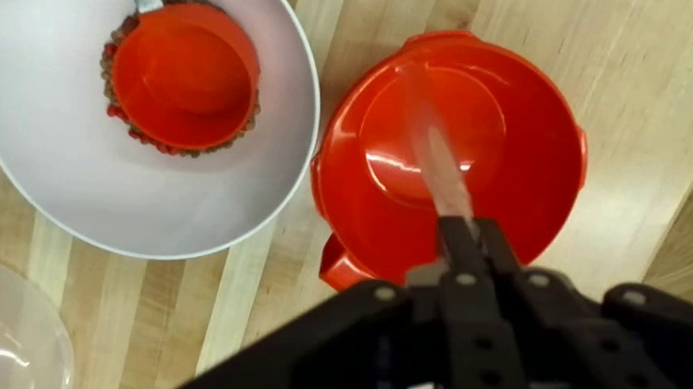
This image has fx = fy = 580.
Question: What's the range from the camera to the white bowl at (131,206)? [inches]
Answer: 13.7

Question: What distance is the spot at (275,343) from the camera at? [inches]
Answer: 4.1

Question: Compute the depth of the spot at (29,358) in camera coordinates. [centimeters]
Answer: 43.2

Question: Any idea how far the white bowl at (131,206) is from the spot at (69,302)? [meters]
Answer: 0.128

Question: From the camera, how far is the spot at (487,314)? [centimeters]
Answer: 10.8

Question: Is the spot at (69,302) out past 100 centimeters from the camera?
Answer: no

